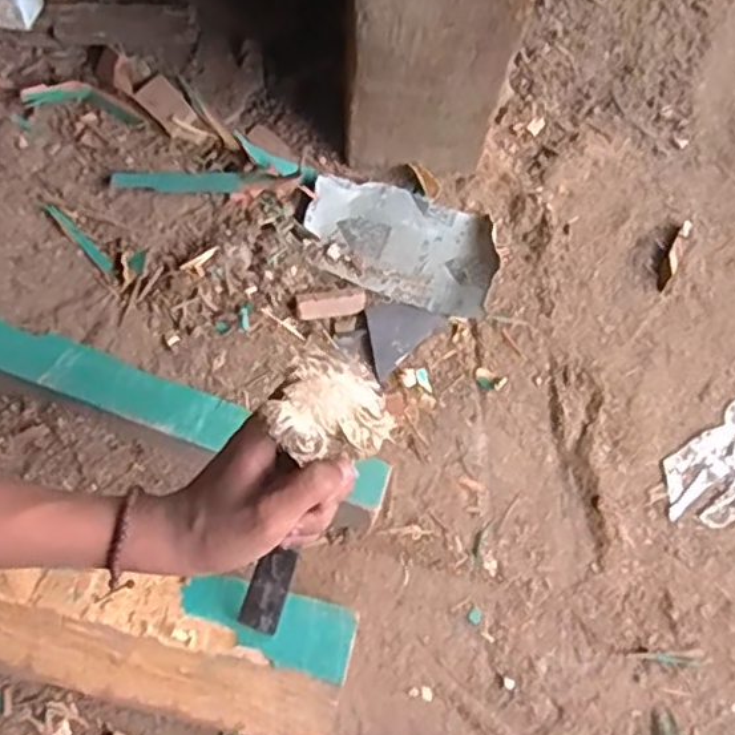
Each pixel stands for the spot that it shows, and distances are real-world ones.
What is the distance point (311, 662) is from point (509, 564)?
169mm

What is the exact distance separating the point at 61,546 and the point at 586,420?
0.400 m

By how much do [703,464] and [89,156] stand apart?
1.865 feet

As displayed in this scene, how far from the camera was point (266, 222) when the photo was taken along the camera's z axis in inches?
24.88

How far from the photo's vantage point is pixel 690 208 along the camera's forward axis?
67.3cm

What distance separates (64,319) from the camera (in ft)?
2.006

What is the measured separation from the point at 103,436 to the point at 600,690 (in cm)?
40.9

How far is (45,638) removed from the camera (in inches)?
19.84

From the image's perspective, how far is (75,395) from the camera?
0.567 metres

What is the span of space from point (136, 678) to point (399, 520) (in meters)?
0.209

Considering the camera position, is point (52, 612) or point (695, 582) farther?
point (695, 582)

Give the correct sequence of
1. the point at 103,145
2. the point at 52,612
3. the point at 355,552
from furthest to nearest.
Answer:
the point at 103,145 > the point at 355,552 > the point at 52,612

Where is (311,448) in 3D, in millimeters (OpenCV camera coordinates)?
(-27, 39, 368)

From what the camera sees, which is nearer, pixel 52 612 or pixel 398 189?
pixel 52 612

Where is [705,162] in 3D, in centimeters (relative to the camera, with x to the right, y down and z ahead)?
(30.9, -18.8, 68.9)

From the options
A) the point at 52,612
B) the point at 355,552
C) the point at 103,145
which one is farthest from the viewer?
the point at 103,145

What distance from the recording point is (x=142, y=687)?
513mm

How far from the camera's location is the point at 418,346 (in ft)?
2.034

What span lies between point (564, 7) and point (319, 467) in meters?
0.576

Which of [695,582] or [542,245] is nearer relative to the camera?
[695,582]

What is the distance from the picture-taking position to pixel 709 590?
0.584m

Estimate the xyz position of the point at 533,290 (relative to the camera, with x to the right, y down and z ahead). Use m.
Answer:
(0.141, -0.066, 0.644)

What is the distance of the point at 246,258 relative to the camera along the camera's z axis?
620mm
